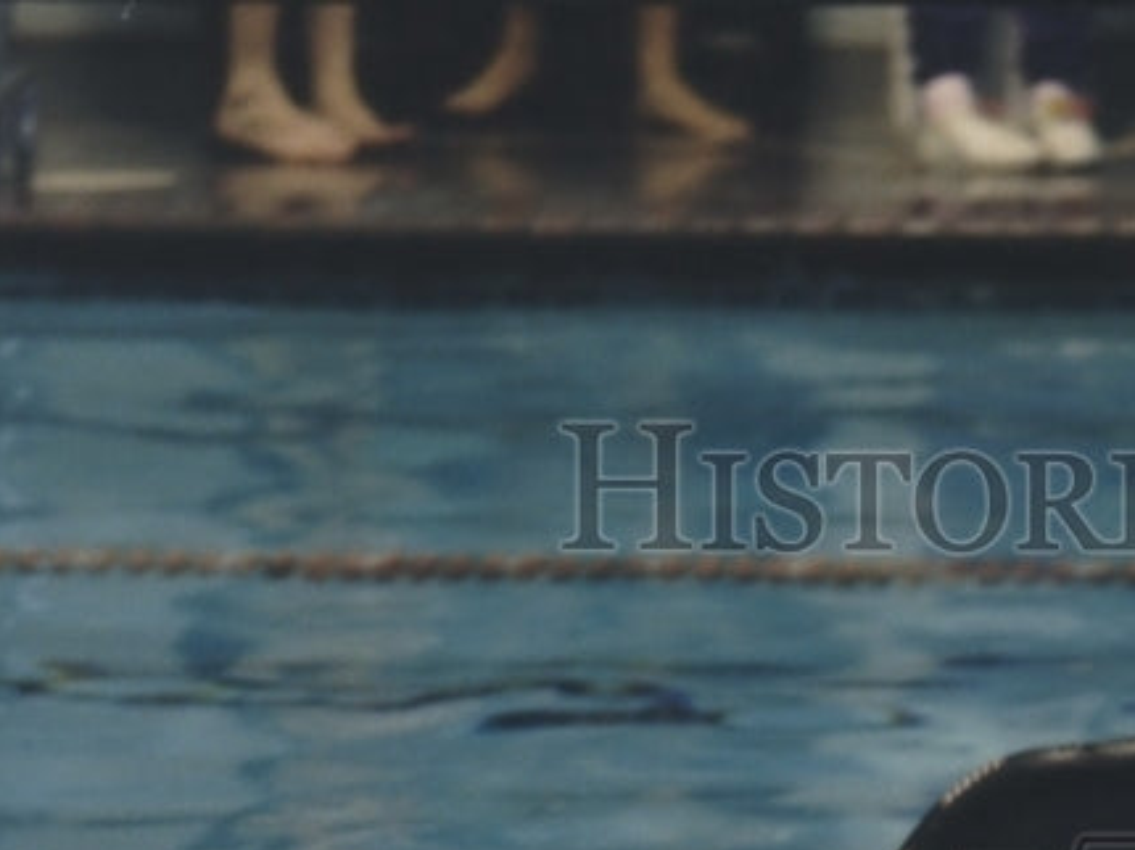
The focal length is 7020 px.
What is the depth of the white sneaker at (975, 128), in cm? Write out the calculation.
Opposite edges: (916, 145), (1039, 145)
Actual size across the view ≈ 30.5 cm
Apparent size = 1039 - 916 = 123 px
Distance = focal length * actual size / apparent size = 7020 * 30.5 / 123 = 1740.7 cm
